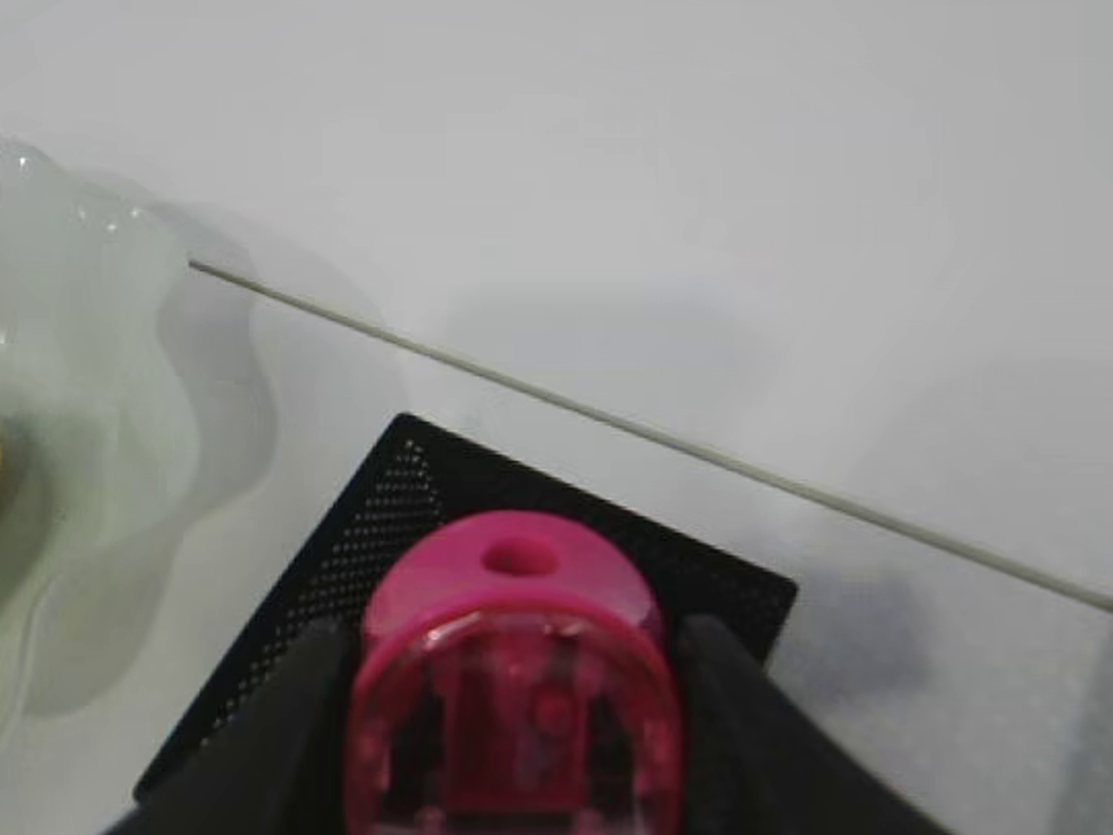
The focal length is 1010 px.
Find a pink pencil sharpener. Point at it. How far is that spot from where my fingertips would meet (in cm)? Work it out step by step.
Where the fingertips would meet: at (507, 647), depth ≈ 12.1 cm
Pink pencil sharpener: at (513, 694), depth ≈ 9.7 cm
Ahead = object depth − fingertip depth = 9.7 − 12.1 = -2.4 cm
Right of the fingertips ≈ 0.1 cm
Down from the fingertips ≈ -0.1 cm
Straight-line distance = √(ahead² + right² + down²) = √((-2.4)² + 0.1² + (-0.1)²) = 2.4 cm
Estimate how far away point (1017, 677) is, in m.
0.24
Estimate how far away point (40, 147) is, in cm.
38.4
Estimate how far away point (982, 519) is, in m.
0.27
